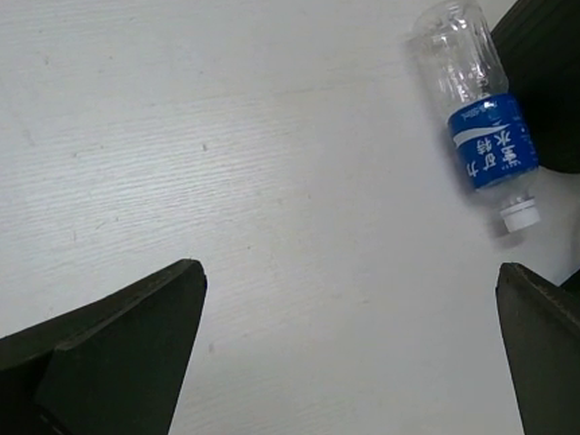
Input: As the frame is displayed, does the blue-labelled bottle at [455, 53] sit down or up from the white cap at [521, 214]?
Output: up
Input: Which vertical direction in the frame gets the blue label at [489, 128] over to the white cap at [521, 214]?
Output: down
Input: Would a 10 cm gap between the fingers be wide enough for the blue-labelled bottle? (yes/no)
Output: Yes.
